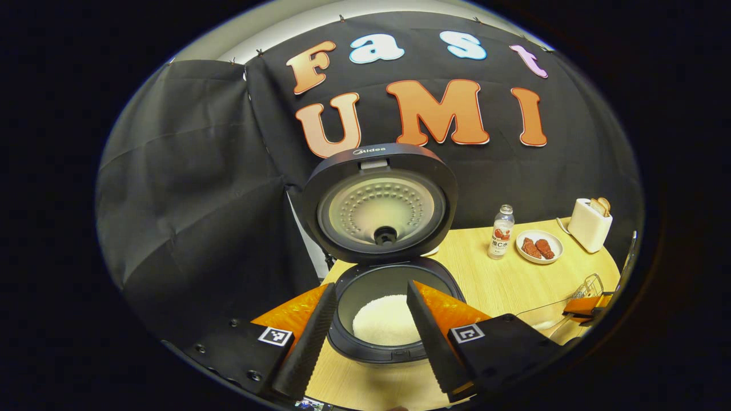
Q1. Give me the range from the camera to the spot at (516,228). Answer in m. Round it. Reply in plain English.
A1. From where the picture was taken, the spot at (516,228) is about 0.59 metres away.

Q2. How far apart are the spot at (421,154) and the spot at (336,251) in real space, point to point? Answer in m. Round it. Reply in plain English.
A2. The direct distance between the spot at (421,154) and the spot at (336,251) works out to 0.25 metres.

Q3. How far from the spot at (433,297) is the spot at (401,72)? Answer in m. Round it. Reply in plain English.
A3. As the crow flies, the spot at (401,72) to the spot at (433,297) is 0.80 metres.

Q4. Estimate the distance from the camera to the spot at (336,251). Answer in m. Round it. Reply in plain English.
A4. The z-distance from the camera to the spot at (336,251) is 0.34 metres.

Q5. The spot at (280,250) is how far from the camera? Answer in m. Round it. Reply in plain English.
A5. The spot at (280,250) sits 0.88 metres from the camera.

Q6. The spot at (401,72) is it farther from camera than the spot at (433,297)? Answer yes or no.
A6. yes

